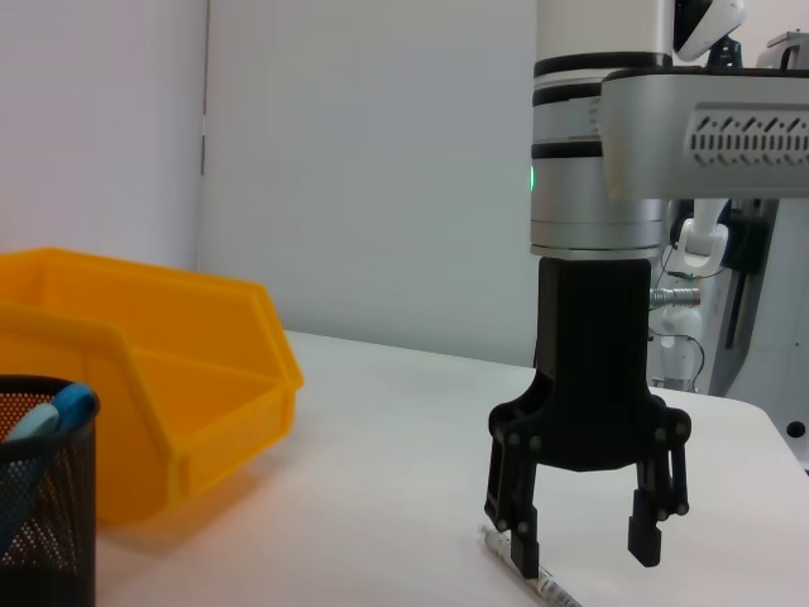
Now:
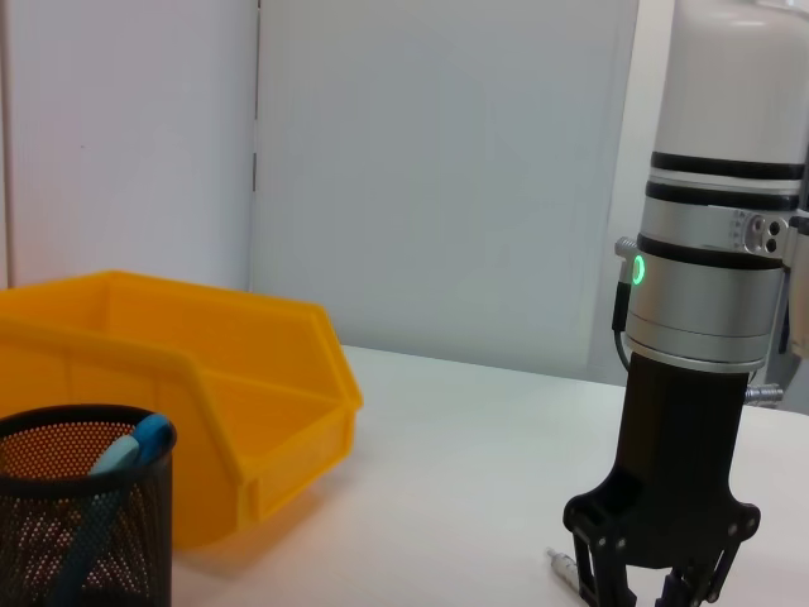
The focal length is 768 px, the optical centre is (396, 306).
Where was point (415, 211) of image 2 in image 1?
[364, 198]
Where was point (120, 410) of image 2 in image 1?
[42, 380]
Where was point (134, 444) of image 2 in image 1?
[53, 412]
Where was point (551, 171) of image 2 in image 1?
[499, 160]
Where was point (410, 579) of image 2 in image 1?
[343, 555]
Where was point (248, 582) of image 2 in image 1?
[178, 559]
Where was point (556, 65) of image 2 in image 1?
[505, 54]
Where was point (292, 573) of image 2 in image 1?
[224, 550]
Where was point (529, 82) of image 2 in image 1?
[477, 71]
